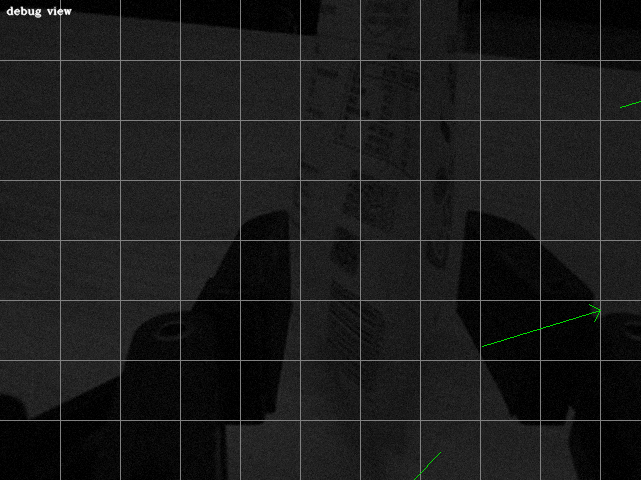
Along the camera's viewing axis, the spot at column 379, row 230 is 0.144 m out.
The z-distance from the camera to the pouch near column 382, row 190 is 0.142 m.
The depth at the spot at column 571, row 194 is 0.281 m.
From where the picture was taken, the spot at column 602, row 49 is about 1.357 m away.
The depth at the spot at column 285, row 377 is 0.191 m.
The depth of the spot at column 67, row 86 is 0.429 m.
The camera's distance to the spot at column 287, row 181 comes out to 0.301 m.
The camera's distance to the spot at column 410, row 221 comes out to 0.131 m.
